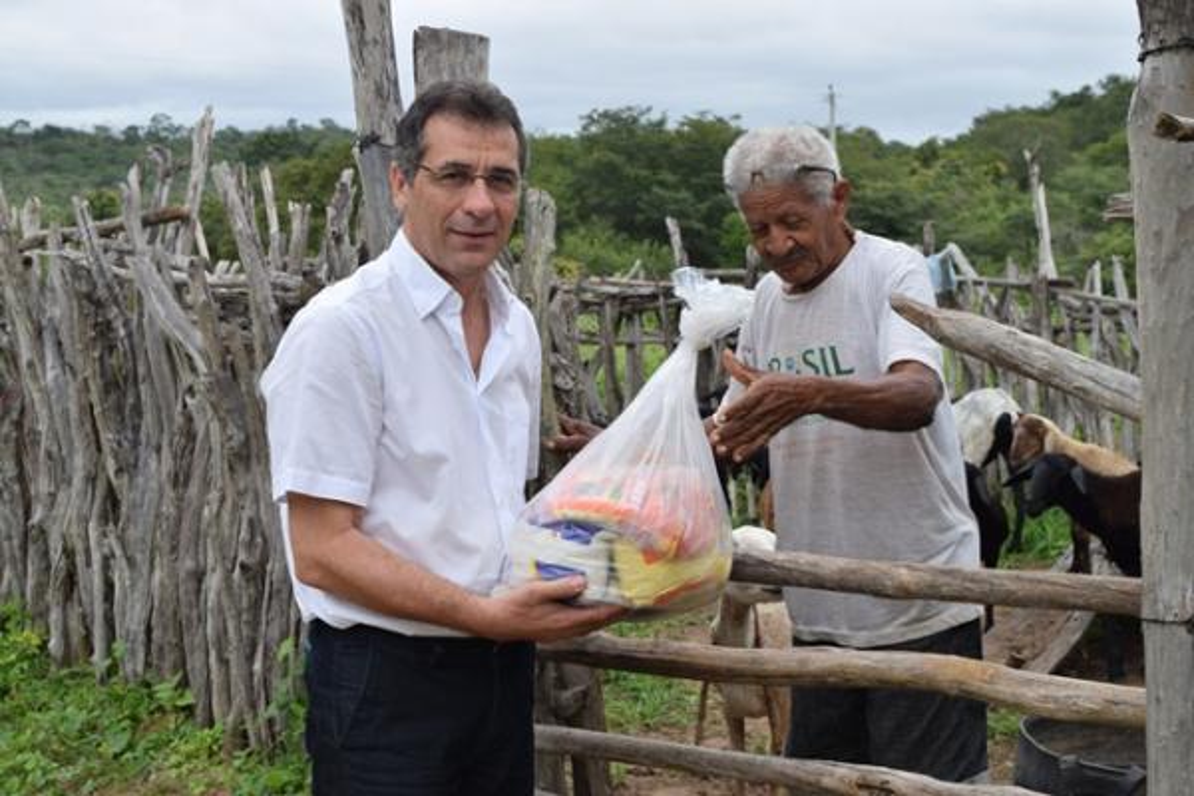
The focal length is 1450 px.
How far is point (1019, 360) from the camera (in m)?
2.188
